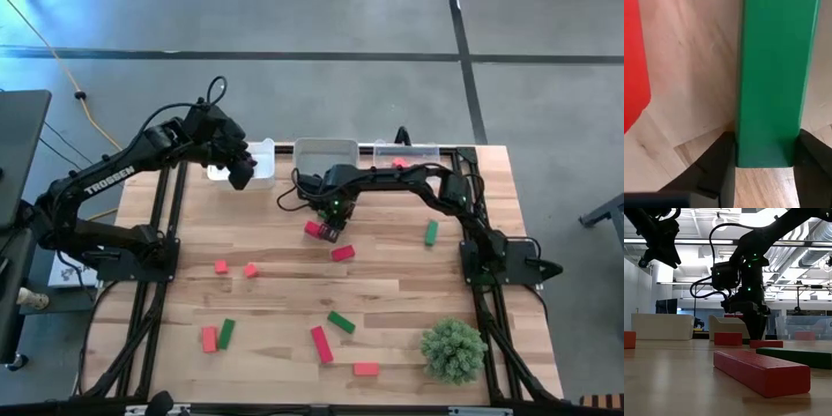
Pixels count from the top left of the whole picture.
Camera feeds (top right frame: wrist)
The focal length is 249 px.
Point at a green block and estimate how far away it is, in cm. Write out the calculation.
Position in the image: (778, 59)
Endpoints: (740, 61), (808, 65)
Apparent size = √((808 − 740)² + (65 − 61)²) = 68 px
Real size ≈ 2.2 cm
Distance from the camera = focal length × real size / apparent size = 249 × 2.2 / 68 = 8.1 cm
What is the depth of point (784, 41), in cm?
7.9
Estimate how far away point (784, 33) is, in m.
0.078
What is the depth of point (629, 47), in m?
0.079
